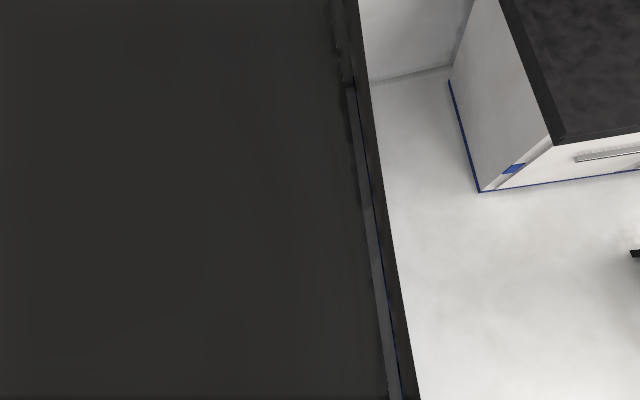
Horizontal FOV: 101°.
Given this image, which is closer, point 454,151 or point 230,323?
point 230,323

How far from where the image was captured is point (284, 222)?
0.772ft

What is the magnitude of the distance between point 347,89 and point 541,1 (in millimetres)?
1298

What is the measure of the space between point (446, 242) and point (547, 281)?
0.55 metres

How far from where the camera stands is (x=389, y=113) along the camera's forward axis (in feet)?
6.45

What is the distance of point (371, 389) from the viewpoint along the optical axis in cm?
69.6

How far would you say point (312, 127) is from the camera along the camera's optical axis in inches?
17.32

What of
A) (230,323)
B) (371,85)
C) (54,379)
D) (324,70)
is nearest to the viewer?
(54,379)

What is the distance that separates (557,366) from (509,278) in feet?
1.51

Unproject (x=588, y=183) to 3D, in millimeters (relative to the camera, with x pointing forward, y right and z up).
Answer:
(1559, 1576, 97)

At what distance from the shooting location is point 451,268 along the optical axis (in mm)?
1608

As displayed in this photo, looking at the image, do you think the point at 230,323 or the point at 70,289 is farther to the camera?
the point at 230,323

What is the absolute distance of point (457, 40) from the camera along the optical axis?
1.76 metres

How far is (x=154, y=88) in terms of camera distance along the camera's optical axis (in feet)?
0.35

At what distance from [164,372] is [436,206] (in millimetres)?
1818

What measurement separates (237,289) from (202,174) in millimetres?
64

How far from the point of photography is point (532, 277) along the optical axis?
1503mm

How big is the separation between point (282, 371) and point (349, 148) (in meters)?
1.29

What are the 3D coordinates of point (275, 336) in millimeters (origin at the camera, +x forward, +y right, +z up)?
(182, -31, -94)

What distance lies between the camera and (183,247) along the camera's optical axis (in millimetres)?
110

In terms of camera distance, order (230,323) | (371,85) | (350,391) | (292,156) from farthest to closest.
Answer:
(371,85) > (350,391) > (292,156) > (230,323)

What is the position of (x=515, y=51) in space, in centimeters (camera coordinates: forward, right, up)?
(107.6, 79.3, 60.2)
